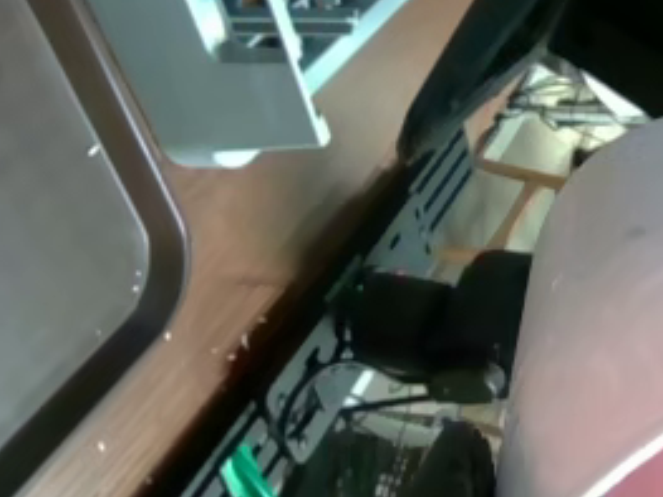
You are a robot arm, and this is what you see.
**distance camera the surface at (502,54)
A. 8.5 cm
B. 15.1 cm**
B. 15.1 cm

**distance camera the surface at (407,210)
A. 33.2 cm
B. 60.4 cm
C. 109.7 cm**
B. 60.4 cm

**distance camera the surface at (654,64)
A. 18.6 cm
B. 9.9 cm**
A. 18.6 cm

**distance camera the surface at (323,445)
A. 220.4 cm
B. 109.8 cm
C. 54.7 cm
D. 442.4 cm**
C. 54.7 cm

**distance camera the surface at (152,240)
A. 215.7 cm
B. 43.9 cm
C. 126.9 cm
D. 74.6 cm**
B. 43.9 cm

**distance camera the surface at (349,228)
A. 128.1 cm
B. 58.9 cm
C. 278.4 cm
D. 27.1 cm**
B. 58.9 cm

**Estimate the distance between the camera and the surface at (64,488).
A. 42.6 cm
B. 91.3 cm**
A. 42.6 cm

